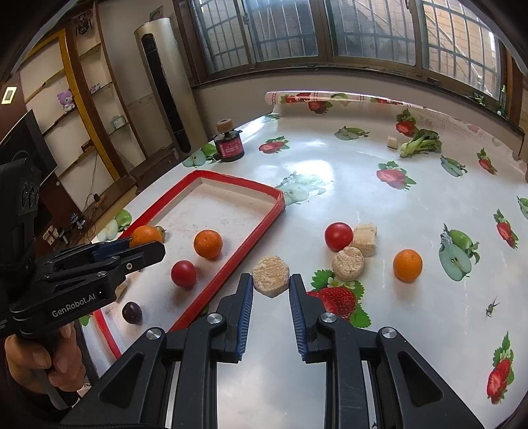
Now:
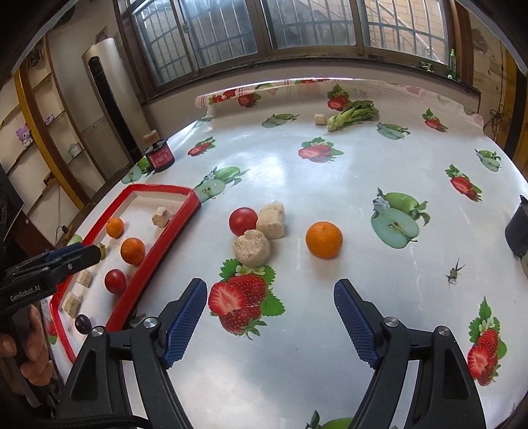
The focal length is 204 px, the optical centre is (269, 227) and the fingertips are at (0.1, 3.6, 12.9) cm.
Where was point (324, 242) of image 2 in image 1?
[412, 269]
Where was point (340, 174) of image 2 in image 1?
[414, 204]
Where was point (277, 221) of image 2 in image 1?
[374, 243]
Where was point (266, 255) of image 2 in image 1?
[359, 272]
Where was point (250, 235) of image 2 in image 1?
[350, 252]
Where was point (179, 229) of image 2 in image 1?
[264, 230]
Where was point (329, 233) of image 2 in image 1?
[416, 261]
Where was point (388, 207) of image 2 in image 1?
[451, 243]
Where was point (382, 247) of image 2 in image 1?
[445, 277]
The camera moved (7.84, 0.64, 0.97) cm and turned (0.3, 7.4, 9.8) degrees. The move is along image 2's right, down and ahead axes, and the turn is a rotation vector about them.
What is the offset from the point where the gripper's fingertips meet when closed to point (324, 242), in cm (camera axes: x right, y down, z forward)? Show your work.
Same point in image 1: (412, 269)
Lens distortion: too large to triangulate
Estimated depth ~ 17.7 cm
Right of the camera ~ 5.0 cm
Down from the camera ~ 1.4 cm
Offset = (right, down, depth) - fingertips = (5.0, 1.4, 17.7) - (0.1, 3.6, 12.9) = (4.9, -2.2, 4.8) cm
Between the fingers? no
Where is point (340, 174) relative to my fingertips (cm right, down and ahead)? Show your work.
Same point in image 1: (414, 204)
Lens distortion: too large to triangulate
Estimated depth ~ 27.0 cm
Right of the camera ~ 10.1 cm
Down from the camera ~ -7.5 cm
Offset = (right, down, depth) - fingertips = (10.1, -7.5, 27.0) - (0.1, 3.6, 12.9) = (10.0, -11.1, 14.1) cm
Between the fingers? no
